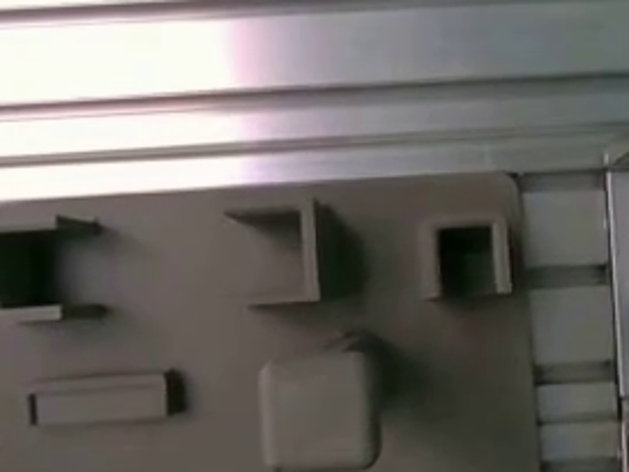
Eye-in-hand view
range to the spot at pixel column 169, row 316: 381 millimetres
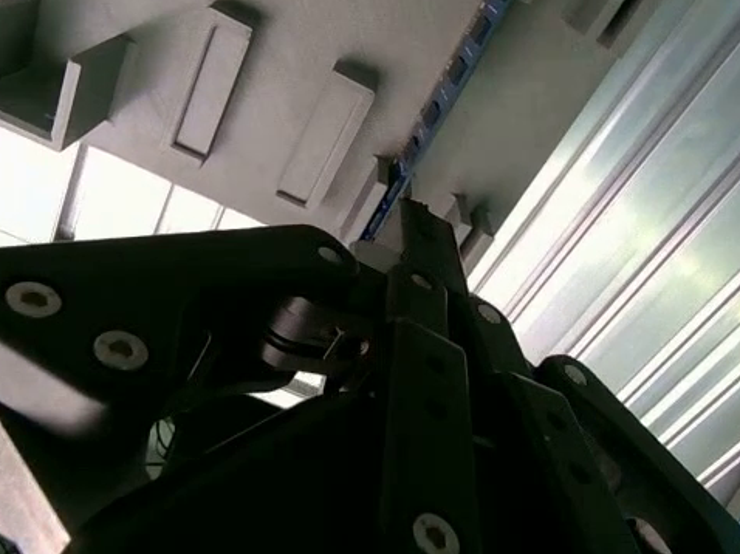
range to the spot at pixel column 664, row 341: 290 millimetres
